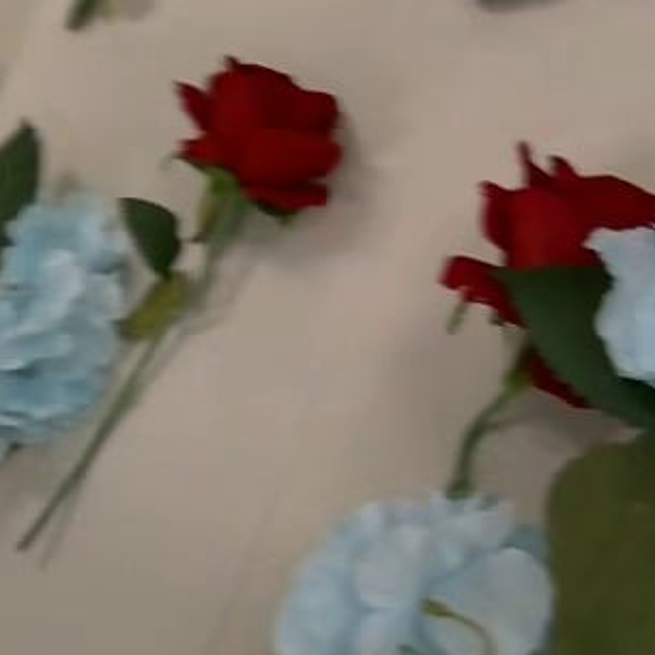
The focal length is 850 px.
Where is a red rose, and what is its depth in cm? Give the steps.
Position in the image: (282, 142)
Edge pixels: (181, 98), (333, 167)
Apparent span = sqrt((333 - 181)^2 + (167 - 98)^2) = 167 px
Physical span ≈ 8.6 cm
Depth = focal length * physical span / apparent span = 850 * 8.6 / 167 = 43.8 cm
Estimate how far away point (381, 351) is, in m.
0.415
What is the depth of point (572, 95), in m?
0.394
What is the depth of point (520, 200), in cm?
31.8
